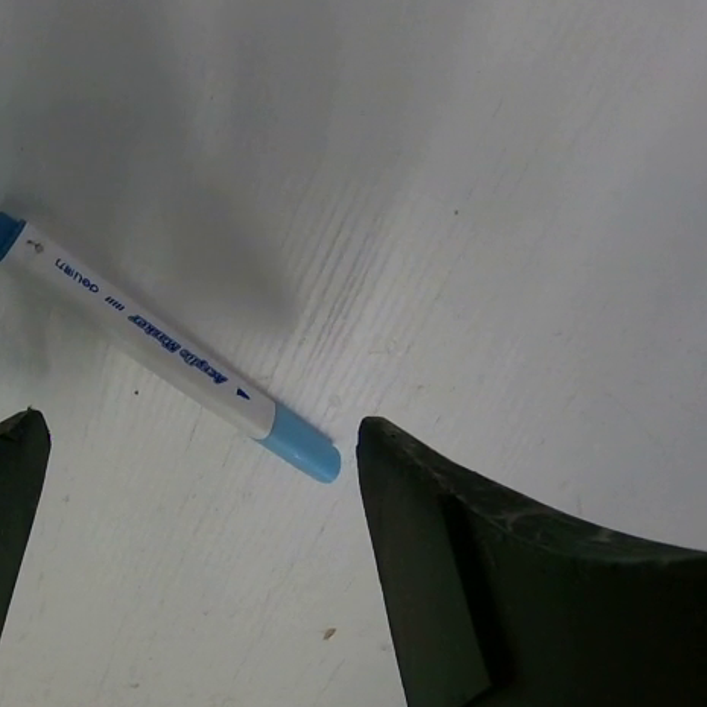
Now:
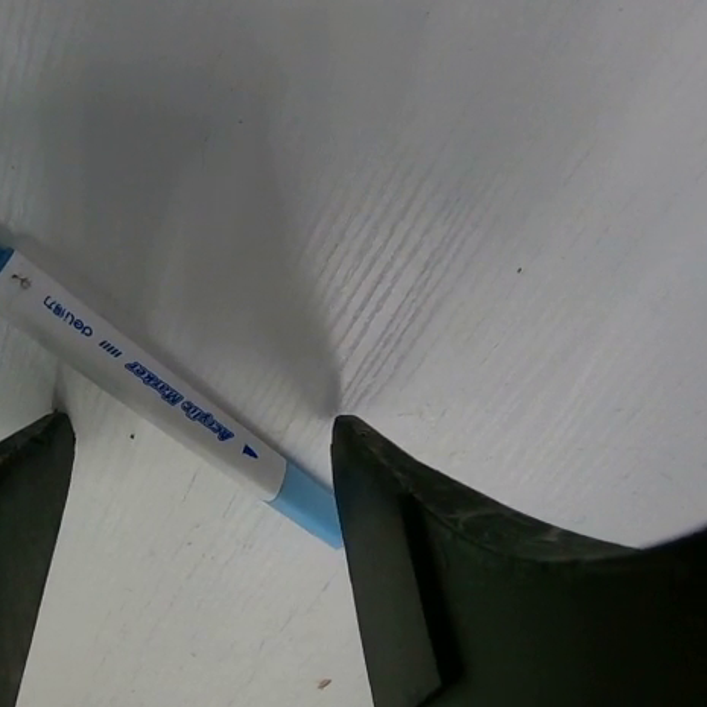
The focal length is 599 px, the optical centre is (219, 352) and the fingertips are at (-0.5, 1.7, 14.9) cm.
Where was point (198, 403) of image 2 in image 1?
[194, 352]
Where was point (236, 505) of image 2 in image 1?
[234, 450]
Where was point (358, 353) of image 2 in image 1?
[328, 297]
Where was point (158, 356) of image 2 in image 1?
[155, 310]
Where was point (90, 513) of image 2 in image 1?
[102, 471]
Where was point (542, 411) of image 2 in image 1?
[492, 341]
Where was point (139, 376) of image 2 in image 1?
[141, 327]
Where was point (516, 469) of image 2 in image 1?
[477, 398]
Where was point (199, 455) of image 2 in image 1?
[199, 401]
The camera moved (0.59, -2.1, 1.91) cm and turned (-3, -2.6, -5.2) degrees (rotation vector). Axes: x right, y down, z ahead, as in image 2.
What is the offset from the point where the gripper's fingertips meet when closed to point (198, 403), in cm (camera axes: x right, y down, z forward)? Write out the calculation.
Same point in image 1: (194, 352)
Lens distortion: small
With the camera's turn undone = (194, 352) rotated by (3, 2.6, 5.2) degrees = (223, 320)
Shift in y = 320 − 403 = -83 px
Pixels from centre = 320 − 352 = -32 px
Depth = (focal length × move down − pixels from centre × move ahead) ÷ shift = (599 × (-2.1) − (-32) × 1.91) ÷ (-83) = (-1257.9 − (-61.12)) ÷ (-83) = -1196.78 ÷ (-83) = 14.4 cm
Right of the camera = (x − centre x) × depth ÷ focal length = (198 − 219) × 14.4 ÷ 599 = -0.5 cm
Down from the camera = (y − centre y) × depth ÷ focal length = (403 − 352) × 14.4 ÷ 599 = 1.2 cm
From the fingertips = (right, down, depth) − fingertips = (-0.5, 1.2, 14.4) − (-0.5, 1.7, 14.9) = (0.0, -0.5, -0.5) cm
Would closing now pinch that exact spot? yes
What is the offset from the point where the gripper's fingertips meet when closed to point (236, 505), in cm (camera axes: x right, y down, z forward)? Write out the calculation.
Same point in image 1: (234, 450)
Lens distortion: small
With the camera's turn undone = (234, 450) rotated by (3, 2.6, 5.2) degrees = (254, 420)
Shift in y = 420 − 505 = -85 px
Pixels from centre = 420 − 352 = 68 px
Depth = (focal length × move down − pixels from centre × move ahead) ÷ shift = (599 × (-2.1) − 68 × 1.91) ÷ (-85) = (-1257.9 − 129.88) ÷ (-85) = -1387.78 ÷ (-85) = 16.3 cm
Right of the camera = (x − centre x) × depth ÷ focal length = (236 − 219) × 16.3 ÷ 599 = 0.5 cm
Down from the camera = (y − centre y) × depth ÷ focal length = (505 − 352) × 16.3 ÷ 599 = 4.2 cm
From the fingertips = (right, down, depth) − fingertips = (0.5, 4.2, 16.3) − (-0.5, 1.7, 14.9) = (1.0, 2.5, 1.4) cm
Would closing now pinch that exact spot? no
